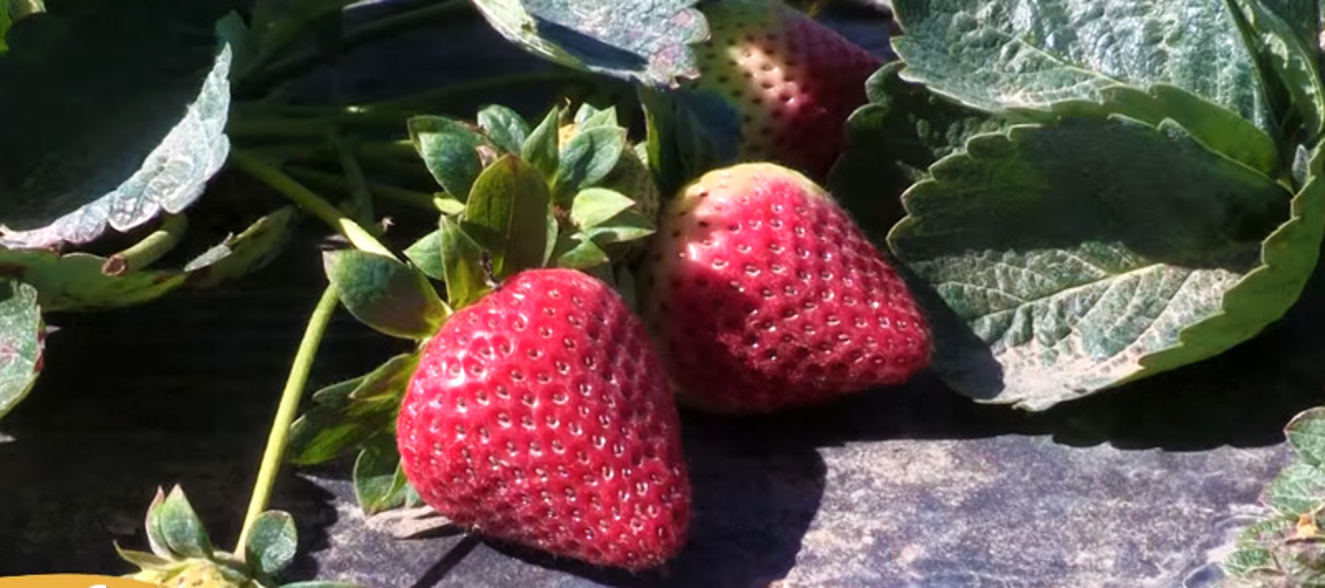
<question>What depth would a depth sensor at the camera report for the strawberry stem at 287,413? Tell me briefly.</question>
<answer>About 418 mm from the camera.</answer>
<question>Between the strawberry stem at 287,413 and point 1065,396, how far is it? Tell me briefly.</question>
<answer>roughly 117 mm</answer>
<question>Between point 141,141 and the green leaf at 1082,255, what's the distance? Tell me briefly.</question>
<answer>About 144 mm.</answer>
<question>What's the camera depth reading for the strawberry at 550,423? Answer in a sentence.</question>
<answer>I'd estimate 406 mm.</answer>
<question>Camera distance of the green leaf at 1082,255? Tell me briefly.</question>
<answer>Close to 461 mm.</answer>
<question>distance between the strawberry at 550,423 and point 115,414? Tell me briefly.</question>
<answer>About 85 mm, straight-line.</answer>
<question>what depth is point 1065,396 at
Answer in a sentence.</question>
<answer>Its depth is about 451 mm.</answer>
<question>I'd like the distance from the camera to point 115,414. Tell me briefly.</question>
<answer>Approximately 457 mm.</answer>
